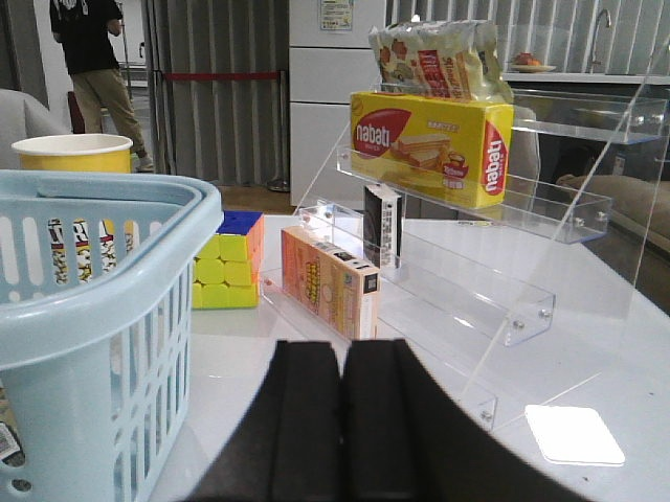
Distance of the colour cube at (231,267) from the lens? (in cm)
56.3

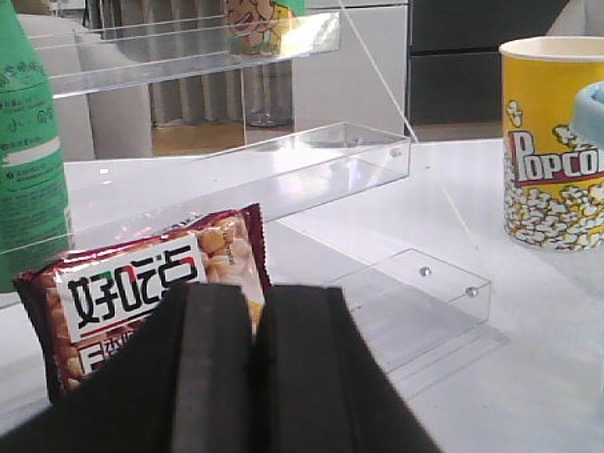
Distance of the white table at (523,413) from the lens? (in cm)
41.4

